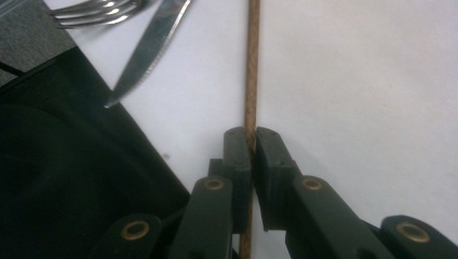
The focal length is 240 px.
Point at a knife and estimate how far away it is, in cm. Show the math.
Position in the image: (158, 35)
Edges: (136, 47), (158, 59)
Apparent span = √((158 - 136)² + (59 - 47)²) = 25 px
Physical span ≈ 1.4 cm
Distance = focal length · physical span / apparent span = 240 · 1.4 / 25 = 13.4 cm
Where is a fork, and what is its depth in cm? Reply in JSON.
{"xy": [93, 13], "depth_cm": 13.4}
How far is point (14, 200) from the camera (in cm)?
14.3
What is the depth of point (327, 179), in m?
0.110
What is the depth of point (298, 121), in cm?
11.7
